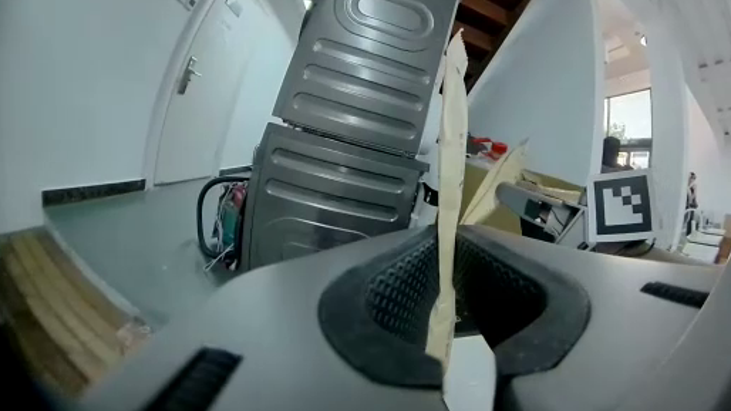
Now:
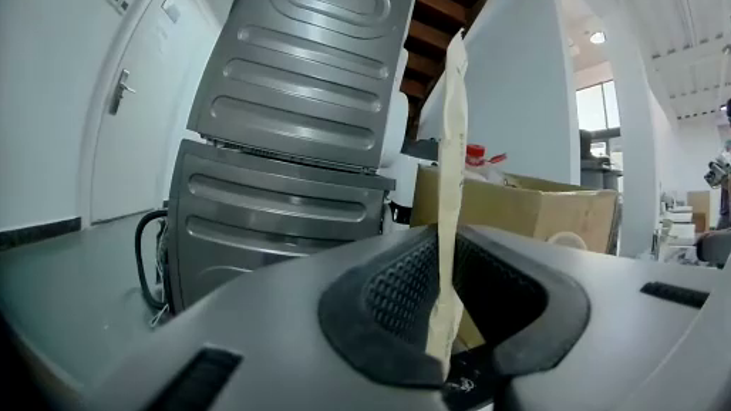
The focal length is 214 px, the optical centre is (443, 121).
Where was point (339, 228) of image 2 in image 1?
[382, 196]
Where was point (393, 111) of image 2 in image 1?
[431, 110]
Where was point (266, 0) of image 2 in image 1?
[333, 18]
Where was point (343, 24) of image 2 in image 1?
[394, 39]
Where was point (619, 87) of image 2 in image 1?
[655, 96]
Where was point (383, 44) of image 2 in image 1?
[426, 56]
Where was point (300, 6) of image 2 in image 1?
[360, 23]
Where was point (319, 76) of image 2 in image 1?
[374, 80]
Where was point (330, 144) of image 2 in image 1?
[381, 133]
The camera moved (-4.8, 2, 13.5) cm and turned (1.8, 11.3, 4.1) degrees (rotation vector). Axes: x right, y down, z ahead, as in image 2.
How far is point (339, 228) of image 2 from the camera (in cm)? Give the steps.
Match in image 1: (382, 196)
Lens distortion: too large to triangulate
Depth by eye ≈ 44.3 cm
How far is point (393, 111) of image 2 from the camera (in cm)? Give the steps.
Match in image 1: (431, 110)
Lens distortion: small
Corrected for the turn = (431, 110) rotated by (-1.8, -11.3, -4.1) degrees = (387, 119)
Disparity in y = 119 - 111 = 8 px, too small to triangulate
Depth by eye ≈ 59.8 cm
